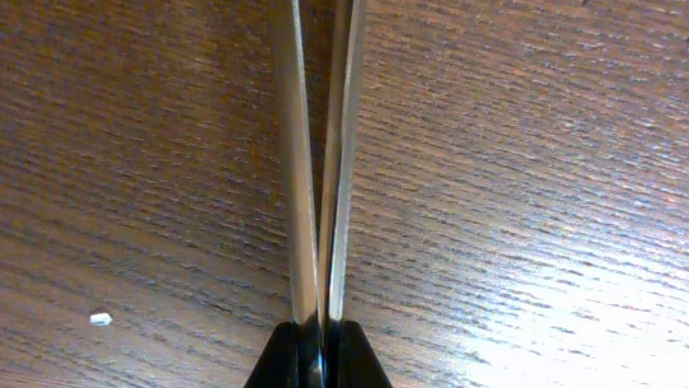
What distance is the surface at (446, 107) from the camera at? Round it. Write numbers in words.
Nine centimetres
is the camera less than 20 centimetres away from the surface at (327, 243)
Yes
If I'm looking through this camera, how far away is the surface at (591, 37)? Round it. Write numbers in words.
Eight centimetres
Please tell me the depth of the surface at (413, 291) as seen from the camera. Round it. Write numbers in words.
Ten centimetres
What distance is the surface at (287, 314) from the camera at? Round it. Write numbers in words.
Ten centimetres
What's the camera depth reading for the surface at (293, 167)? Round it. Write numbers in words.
Nine centimetres
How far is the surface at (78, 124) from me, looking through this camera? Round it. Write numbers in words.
Eight centimetres
